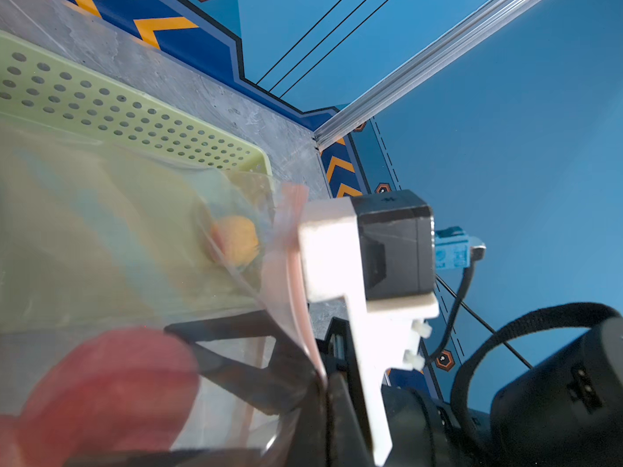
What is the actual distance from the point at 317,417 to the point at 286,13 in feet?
1.918

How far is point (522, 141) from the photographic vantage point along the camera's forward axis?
576 millimetres

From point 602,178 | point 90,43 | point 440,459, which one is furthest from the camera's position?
point 602,178

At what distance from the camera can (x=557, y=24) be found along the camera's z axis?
21.30 inches

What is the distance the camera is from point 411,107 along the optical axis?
2.349 feet

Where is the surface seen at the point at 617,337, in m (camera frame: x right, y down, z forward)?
(0.123, 0.039, 0.113)

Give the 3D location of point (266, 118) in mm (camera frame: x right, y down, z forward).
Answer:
(-96, -234, 641)

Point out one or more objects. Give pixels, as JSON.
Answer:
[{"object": "zip-top bag", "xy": [98, 238]}]

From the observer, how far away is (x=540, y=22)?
0.558 m

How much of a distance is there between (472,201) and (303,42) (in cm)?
46.9

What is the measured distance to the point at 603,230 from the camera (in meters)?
0.500

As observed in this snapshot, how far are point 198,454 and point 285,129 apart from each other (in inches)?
25.77

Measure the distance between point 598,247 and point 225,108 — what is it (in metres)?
0.714

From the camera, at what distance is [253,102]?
0.662 metres

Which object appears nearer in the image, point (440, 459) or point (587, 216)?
point (440, 459)

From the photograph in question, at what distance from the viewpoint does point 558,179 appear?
1.769ft

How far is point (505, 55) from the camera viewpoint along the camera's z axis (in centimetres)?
59.5

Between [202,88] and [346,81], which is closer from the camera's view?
[202,88]
